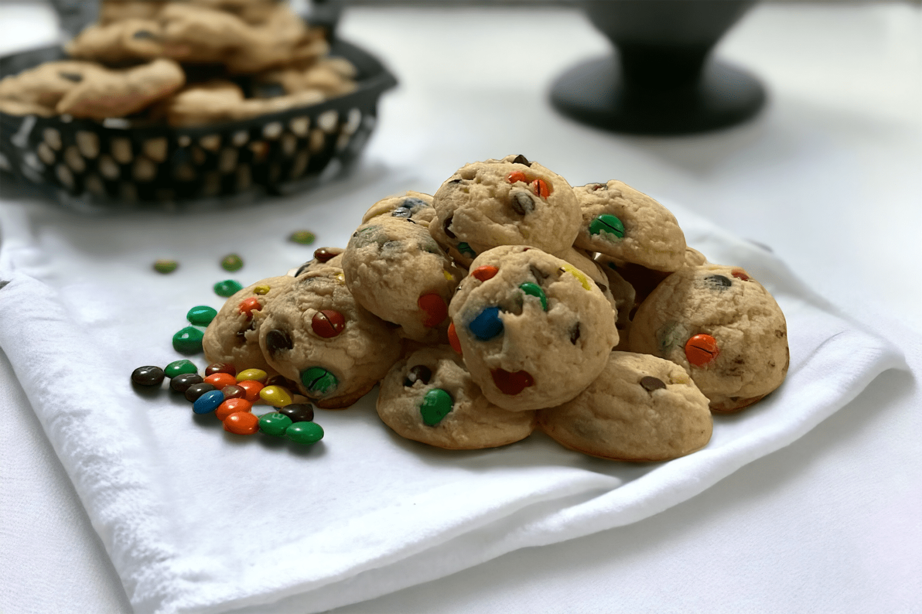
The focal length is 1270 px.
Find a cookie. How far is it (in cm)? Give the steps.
Position in the image: (633, 413)
Opposite edges: (539, 420), (707, 405)
Size in the image = sqrt((707 - 539)**2 + (420 - 405)**2) = 169 px
True size ~ 5.8 cm
Distance = focal length * true size / size in the image = 1270 * 5.8 / 169 = 43.6 cm
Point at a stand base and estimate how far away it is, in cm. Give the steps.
Position in the image: (655, 106)
Opposite edges: (550, 96), (764, 102)
Size in the image = sqrt((764 - 550)**2 + (102 - 96)**2) = 214 px
True size ~ 13.7 cm
Distance = focal length * true size / size in the image = 1270 * 13.7 / 214 = 81.3 cm
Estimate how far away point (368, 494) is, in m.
0.425
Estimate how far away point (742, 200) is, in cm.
70.1
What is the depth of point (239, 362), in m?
0.482
